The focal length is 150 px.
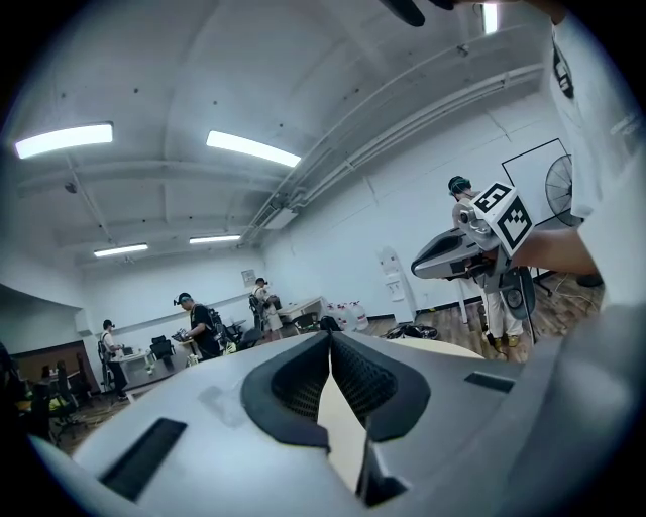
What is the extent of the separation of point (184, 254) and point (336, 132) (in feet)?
15.064

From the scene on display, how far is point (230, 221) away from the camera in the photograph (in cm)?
342.5

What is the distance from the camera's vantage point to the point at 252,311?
2.964 m

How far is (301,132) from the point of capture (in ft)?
6.830

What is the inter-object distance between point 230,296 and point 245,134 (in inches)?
155.56

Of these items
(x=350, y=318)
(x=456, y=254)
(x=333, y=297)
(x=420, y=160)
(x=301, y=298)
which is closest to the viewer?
(x=456, y=254)

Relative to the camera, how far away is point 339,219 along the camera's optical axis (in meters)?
2.983

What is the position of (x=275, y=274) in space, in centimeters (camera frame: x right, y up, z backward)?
(-158.2, -49.4, -461.7)

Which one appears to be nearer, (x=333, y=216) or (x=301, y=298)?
(x=333, y=216)

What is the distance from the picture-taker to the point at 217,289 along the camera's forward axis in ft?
12.082

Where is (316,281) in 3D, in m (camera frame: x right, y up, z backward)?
(-0.217, -0.542, -3.576)

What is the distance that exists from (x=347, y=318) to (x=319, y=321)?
544 millimetres

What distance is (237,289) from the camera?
4111 mm

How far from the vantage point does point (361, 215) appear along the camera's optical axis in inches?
106.08

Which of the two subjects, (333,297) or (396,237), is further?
(333,297)

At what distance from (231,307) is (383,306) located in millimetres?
3933

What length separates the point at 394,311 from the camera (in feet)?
7.525

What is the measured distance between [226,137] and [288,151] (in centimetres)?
74.9

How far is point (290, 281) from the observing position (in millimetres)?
4185

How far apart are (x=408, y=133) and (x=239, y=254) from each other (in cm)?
509.4

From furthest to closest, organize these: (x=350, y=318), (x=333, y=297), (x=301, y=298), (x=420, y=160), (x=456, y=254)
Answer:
1. (x=301, y=298)
2. (x=333, y=297)
3. (x=350, y=318)
4. (x=420, y=160)
5. (x=456, y=254)

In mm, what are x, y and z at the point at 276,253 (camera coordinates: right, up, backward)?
(-1486, 134, -4440)

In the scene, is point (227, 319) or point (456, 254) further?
point (227, 319)
